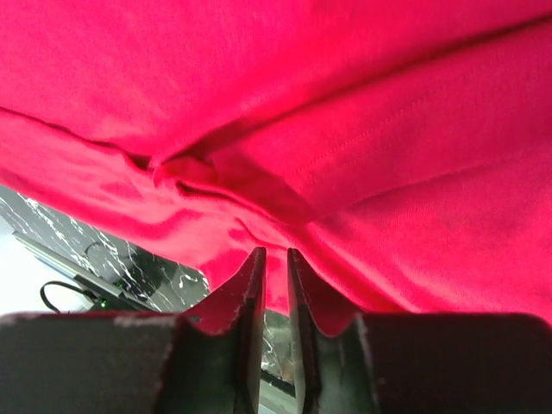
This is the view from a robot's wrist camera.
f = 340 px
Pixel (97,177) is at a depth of 10 in.
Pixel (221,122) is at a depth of 5 in.
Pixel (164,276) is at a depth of 13 in.
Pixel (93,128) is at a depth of 8 in.
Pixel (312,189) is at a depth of 5 in.
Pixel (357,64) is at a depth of 4 in.
